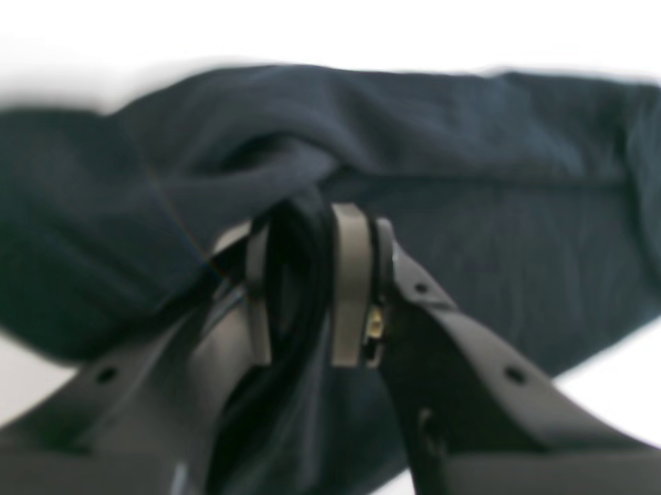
Is the distance from the camera to pixel (x=80, y=21) greater than the distance to pixel (x=476, y=196)? (yes/no)
no
I want to know how far pixel (x=323, y=56) is from the camera.
Along the camera's viewing axis, pixel (x=323, y=56) is 187 mm out.
Report the depth value at the t-shirt near (x=418, y=179).
The camera is separated from the t-shirt near (x=418, y=179) by 189 mm.
What distance is pixel (x=343, y=344) from the camera at?
The range from the camera to pixel (x=343, y=344) is 99 mm.
Distance, pixel (x=363, y=70) to the t-shirt near (x=418, y=179)?
The straight-line distance between pixel (x=363, y=70) and the t-shirt near (x=418, y=179) is 62 mm.
